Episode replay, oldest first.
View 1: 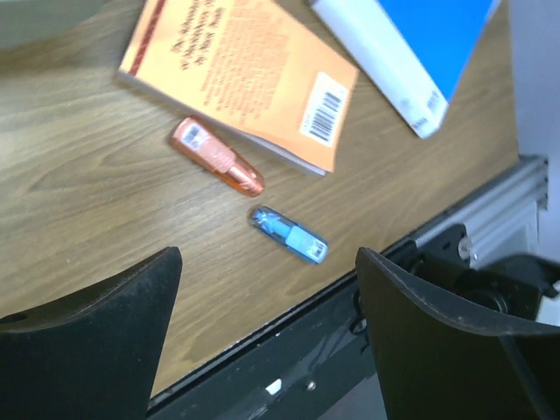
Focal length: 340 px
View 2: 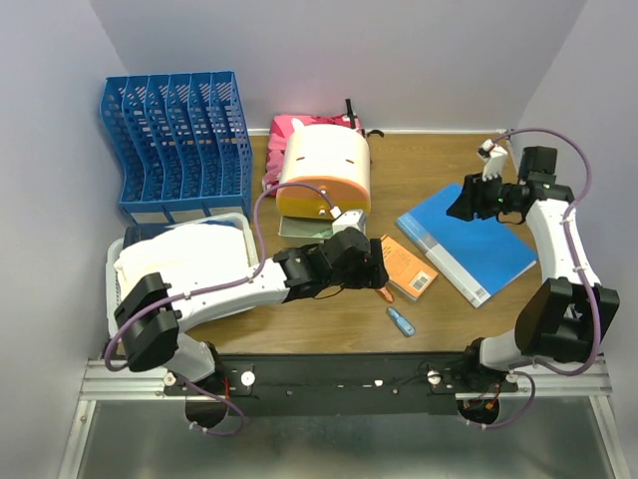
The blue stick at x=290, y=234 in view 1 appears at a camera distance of 30.8 cm.
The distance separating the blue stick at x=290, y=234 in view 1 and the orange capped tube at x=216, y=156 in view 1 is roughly 9.6 cm.
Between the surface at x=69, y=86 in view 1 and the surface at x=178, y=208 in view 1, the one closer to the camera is the surface at x=69, y=86 in view 1.
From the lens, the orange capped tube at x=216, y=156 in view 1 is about 26.4 cm away.
